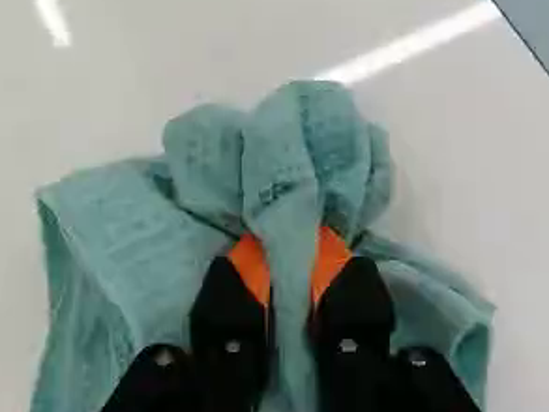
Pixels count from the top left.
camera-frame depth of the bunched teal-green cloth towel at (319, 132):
15.6 cm
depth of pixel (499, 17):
24.3 cm
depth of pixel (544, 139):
22.7 cm
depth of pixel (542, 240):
21.6 cm
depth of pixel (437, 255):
21.5 cm
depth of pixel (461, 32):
24.1 cm
